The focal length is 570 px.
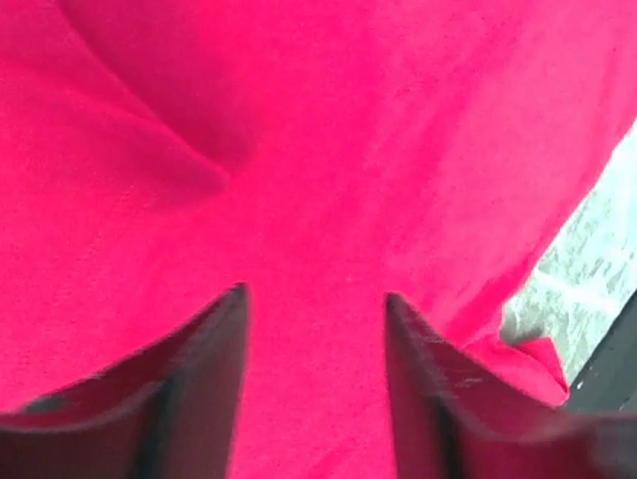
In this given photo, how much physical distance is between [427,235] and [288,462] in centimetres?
11.9

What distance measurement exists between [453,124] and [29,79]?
0.157 m

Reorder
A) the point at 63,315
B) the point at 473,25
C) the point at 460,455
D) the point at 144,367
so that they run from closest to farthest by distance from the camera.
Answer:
the point at 460,455, the point at 144,367, the point at 63,315, the point at 473,25

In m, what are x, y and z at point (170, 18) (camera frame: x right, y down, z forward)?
(-0.043, -0.065, 0.166)

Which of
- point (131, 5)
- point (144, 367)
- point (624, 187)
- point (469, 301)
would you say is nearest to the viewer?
point (144, 367)

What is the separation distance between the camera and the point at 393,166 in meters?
0.227

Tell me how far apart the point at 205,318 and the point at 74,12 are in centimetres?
9.4

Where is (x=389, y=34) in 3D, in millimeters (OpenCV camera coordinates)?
(26, -75, 205)

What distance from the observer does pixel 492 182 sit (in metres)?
0.261

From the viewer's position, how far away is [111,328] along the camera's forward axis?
0.621ft

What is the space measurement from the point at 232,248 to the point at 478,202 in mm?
120

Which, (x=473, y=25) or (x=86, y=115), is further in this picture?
(x=473, y=25)

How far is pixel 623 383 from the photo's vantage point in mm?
392

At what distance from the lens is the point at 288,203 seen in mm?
209

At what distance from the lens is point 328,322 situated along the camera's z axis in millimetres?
239

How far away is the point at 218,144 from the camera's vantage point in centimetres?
18.7

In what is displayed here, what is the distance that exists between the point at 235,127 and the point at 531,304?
20.3 cm

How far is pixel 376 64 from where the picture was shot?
0.207 meters

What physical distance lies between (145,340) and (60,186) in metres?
0.061

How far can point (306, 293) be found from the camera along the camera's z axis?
8.97 inches

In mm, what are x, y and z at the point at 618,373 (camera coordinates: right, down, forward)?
(208, 93, 383)

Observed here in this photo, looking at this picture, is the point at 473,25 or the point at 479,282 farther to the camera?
the point at 479,282

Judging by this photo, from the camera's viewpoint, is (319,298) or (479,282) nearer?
(319,298)
